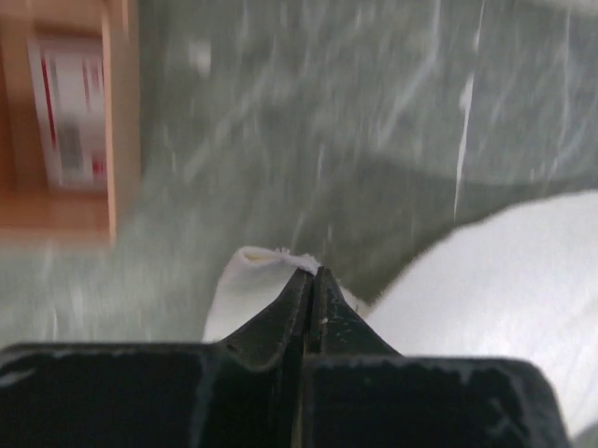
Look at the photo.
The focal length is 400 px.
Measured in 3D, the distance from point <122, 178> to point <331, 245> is 14.6 centimetres.
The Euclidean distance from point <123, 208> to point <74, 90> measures 7.2 centimetres.
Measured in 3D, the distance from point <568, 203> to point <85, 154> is 35.9 centimetres.
